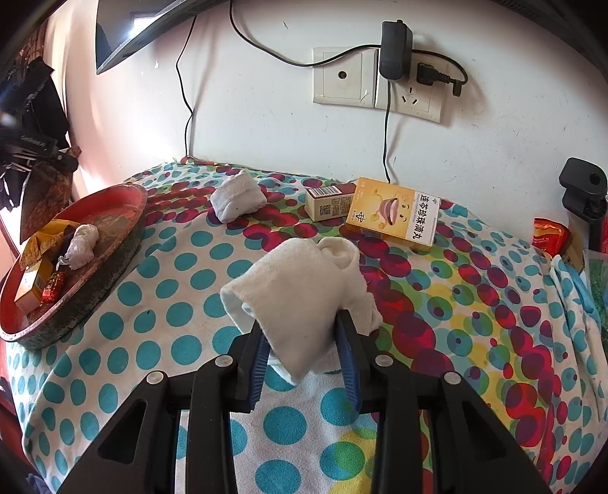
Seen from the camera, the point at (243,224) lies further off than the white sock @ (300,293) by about 15 cm.
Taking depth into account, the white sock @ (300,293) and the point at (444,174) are 29 cm apart.
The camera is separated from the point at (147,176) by 43 cm.
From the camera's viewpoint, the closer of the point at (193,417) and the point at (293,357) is the point at (193,417).
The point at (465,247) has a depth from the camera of 23 cm.
